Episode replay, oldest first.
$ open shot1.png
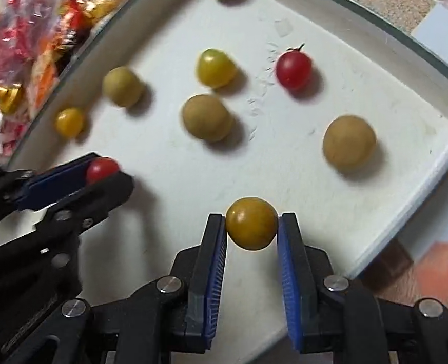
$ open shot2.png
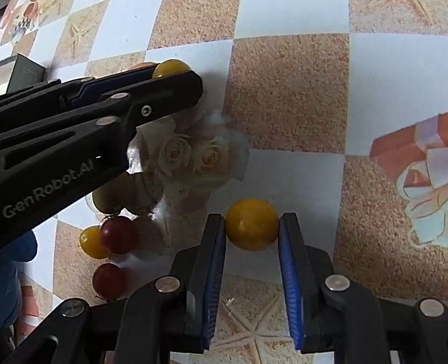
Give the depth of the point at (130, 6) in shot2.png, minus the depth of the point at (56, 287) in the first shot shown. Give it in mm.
113 millimeters
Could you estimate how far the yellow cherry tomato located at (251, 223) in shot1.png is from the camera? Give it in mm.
~117 millimeters
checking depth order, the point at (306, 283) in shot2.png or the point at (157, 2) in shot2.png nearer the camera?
the point at (306, 283) in shot2.png
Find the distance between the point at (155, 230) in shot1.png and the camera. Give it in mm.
~180 millimeters
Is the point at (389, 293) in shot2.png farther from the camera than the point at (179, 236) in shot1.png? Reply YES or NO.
NO
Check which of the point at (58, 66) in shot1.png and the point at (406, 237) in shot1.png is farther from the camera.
the point at (58, 66) in shot1.png
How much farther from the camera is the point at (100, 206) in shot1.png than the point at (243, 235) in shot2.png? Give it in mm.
29 millimeters
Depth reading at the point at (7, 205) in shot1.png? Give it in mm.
~145 millimeters
